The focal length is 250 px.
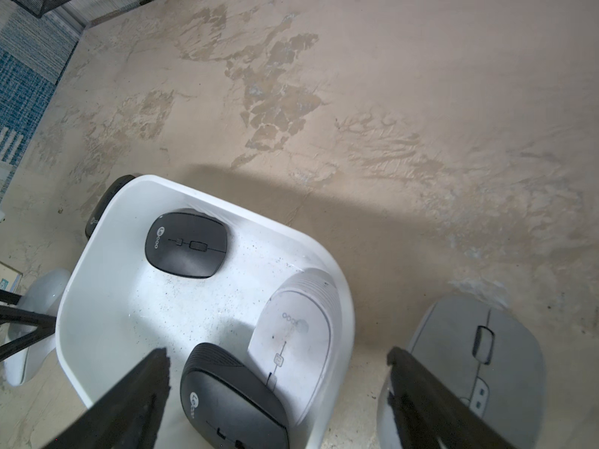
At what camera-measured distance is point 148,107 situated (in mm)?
376

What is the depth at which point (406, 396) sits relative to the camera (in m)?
0.088

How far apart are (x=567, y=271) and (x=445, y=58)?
17.9 cm

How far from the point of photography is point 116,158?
367mm

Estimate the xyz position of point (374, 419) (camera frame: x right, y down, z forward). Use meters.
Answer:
(0.049, 0.122, 0.176)

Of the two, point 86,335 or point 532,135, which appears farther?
point 86,335

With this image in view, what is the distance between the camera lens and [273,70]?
30.3 centimetres

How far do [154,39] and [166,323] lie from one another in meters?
0.469

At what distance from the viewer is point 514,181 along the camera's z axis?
18.9 cm

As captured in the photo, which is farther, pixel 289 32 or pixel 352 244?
pixel 289 32

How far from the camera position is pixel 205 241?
0.233m

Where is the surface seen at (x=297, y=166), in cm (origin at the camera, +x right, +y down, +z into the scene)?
(-0.3, -5.5, 25.3)

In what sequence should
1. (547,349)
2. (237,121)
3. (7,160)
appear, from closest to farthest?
(547,349)
(237,121)
(7,160)

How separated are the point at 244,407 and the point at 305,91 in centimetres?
27.5

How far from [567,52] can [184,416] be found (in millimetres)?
397

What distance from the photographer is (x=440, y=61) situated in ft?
0.766

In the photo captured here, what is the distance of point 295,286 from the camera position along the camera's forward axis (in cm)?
18.8
